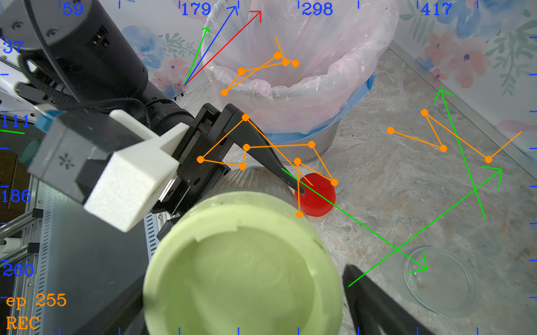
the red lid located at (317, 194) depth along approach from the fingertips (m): 0.212
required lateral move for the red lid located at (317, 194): right
